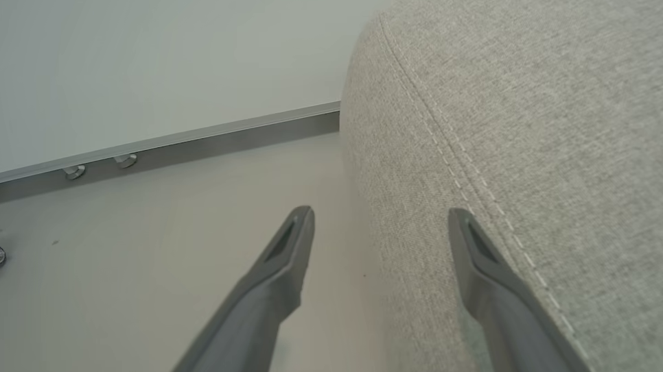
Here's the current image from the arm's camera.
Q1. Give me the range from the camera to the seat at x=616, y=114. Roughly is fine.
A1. I'd estimate 10 cm.

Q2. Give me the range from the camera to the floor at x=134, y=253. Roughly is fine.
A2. I'd estimate 58 cm.

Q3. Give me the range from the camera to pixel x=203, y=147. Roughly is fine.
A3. I'd estimate 75 cm.

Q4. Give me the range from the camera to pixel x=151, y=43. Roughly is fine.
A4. I'd estimate 54 cm.

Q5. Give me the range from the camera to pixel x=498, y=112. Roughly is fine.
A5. I'd estimate 13 cm.

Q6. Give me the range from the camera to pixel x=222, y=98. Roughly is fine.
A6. I'd estimate 61 cm.

